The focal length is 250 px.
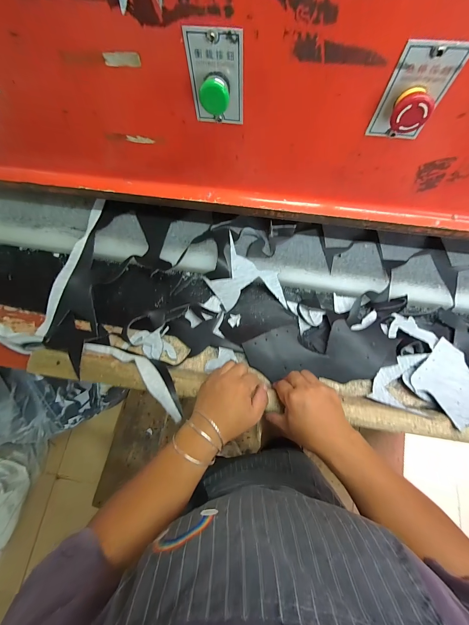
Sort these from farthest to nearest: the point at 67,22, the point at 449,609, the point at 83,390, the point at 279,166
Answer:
the point at 83,390
the point at 279,166
the point at 67,22
the point at 449,609

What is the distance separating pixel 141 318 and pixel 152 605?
361mm

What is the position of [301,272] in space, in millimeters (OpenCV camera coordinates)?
(125, -76, 476)

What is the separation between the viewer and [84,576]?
9.52 inches

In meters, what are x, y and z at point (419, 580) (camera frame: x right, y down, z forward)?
(0.136, 0.197, 0.186)

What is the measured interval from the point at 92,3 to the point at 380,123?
1.056 feet

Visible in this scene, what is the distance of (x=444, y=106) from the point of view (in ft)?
0.903

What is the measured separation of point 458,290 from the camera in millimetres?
457

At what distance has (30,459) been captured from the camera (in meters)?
1.187

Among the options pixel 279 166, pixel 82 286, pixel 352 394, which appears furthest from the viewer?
pixel 82 286

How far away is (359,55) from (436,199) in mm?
256

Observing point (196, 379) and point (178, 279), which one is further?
point (178, 279)

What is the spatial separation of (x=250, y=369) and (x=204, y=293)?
0.572 feet

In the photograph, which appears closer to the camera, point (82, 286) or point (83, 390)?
point (82, 286)

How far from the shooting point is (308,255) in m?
0.484

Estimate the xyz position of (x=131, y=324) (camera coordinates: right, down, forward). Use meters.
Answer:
(-0.183, 0.021, 0.449)

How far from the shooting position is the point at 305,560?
192 millimetres

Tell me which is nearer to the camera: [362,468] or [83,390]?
[362,468]

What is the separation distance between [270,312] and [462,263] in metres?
0.362

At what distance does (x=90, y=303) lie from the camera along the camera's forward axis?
18.96 inches

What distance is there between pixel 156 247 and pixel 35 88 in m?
0.257

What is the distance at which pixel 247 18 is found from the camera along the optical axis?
0.235 m

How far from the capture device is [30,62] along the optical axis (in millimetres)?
296
